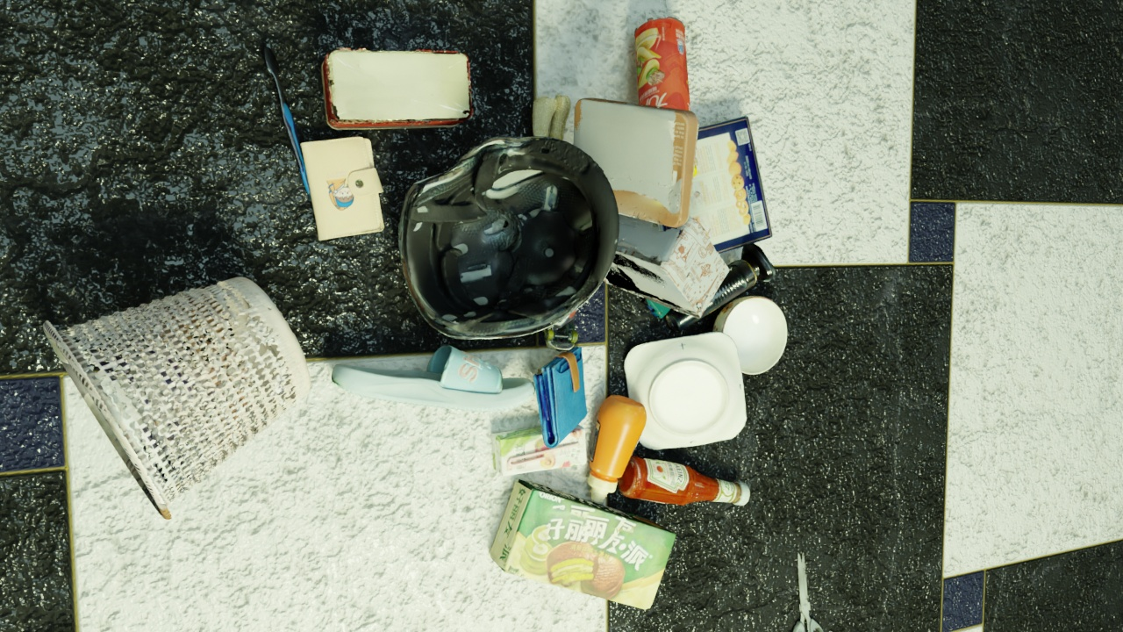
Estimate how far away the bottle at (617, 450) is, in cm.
111.1
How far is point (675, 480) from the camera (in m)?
1.131
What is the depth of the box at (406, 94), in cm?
95.0
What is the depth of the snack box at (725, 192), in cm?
114.2
